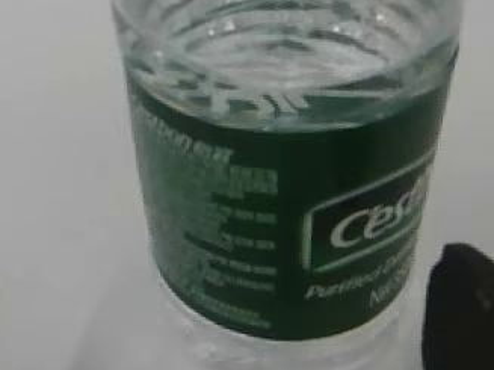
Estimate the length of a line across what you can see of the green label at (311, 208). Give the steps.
True size ~ 5.5 cm
Endpoints: (146, 207), (422, 210)
Size in pixels = sqrt((422 - 146)**2 + (210 - 207)**2) = 276 px
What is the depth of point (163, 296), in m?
0.172
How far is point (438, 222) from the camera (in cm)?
20.6
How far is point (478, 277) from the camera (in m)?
0.103
